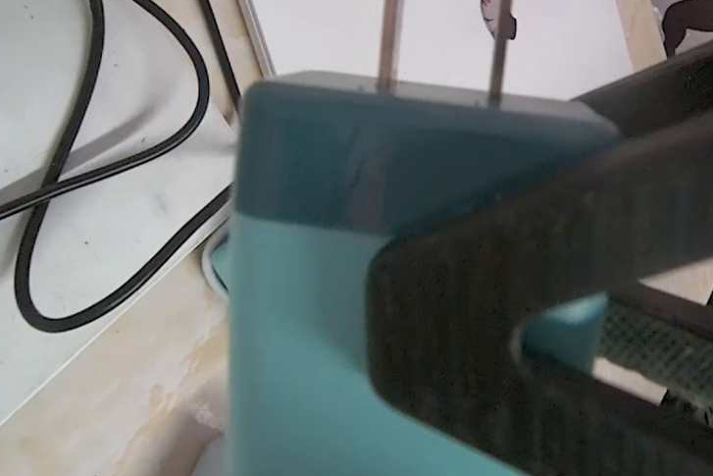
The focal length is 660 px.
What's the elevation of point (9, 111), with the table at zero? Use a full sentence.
Relative to the table, the height of point (9, 111) is 0.0 centimetres.
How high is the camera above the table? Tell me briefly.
The lens's height over the table is 21.2 centimetres.
